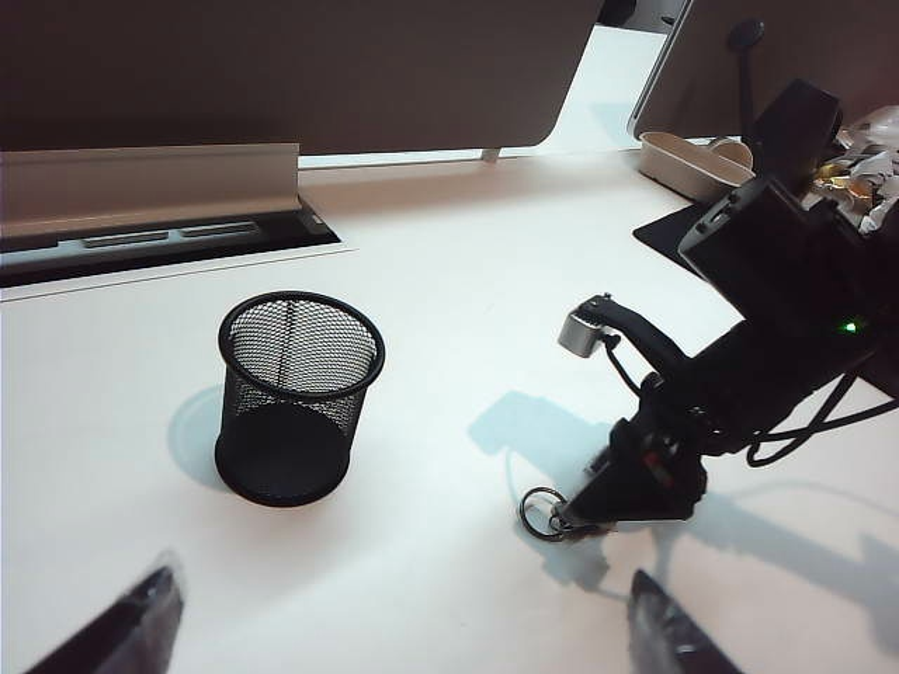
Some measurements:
The keys @ (544, 513) and the basket @ (297, 396) sit about 0.20 m from each other.
From the image, the width of the basket is estimated at 0.08 m.
Tip to tip, the basket measures about 0.13 m.
Of the two, the basket and the keys, the one nearest the camera is the basket.
